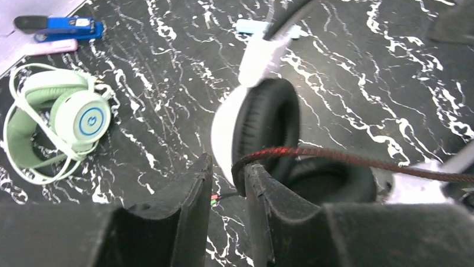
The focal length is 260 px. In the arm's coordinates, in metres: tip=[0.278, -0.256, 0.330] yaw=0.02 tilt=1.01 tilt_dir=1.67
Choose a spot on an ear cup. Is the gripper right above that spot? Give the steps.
Ear cup: at (268, 119)
Going straight down, the gripper lands at: (233, 158)
Offset right in the image ≈ 0.025 m
Offset up in the image ≈ 0.028 m
Image right, in the arm's axes = (cos(yaw), sin(yaw)) = (cos(0.02), sin(0.02)) = (1.000, 0.020)
Image up, in the arm's axes = (-sin(yaw), cos(yaw)) = (-0.020, 1.000)
Move = offset right · image right + offset up · image up = 0.025 · (1.000, 0.020) + 0.028 · (-0.020, 1.000) = (0.024, 0.029) m
New position = tip + move = (0.278, -0.256) + (0.024, 0.029) = (0.302, -0.227) m
Length of the move = √(0.024² + 0.029²) = 0.038 m
Lined up (within 0.02 m)? 0.038 ≥ 0.02, so no
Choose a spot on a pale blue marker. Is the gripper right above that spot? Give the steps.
Pale blue marker: at (249, 26)
Going straight down, the gripper lands at: (233, 158)
Offset right in the image ≈ 0.000 m
Offset up in the image ≈ 0.245 m
Image right, in the arm's axes = (cos(yaw), sin(yaw)) = (cos(0.02), sin(0.02)) = (1.000, 0.020)
Image up, in the arm's axes = (-sin(yaw), cos(yaw)) = (-0.020, 1.000)
Move = offset right · image right + offset up · image up = 0.000 · (1.000, 0.020) + 0.245 · (-0.020, 1.000) = (-0.005, 0.245) m
New position = tip + move = (0.278, -0.256) + (-0.005, 0.245) = (0.273, -0.011) m
Length of the move = √((-0.005)² + 0.245²) = 0.245 m
Lined up (within 0.02 m)? 0.245 ≥ 0.02, so no
